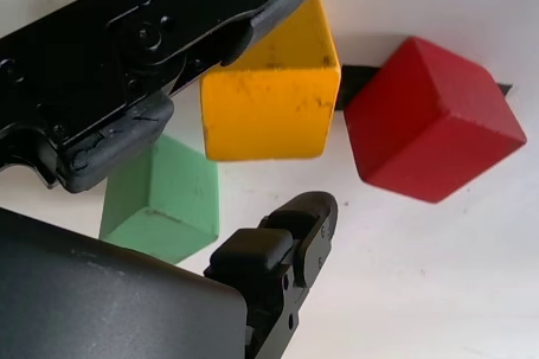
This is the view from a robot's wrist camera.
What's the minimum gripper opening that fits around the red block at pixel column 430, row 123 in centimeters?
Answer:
~7.1 cm
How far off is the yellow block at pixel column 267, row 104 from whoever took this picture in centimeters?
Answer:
~16.9 cm
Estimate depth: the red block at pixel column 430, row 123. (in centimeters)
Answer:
~17.2 cm
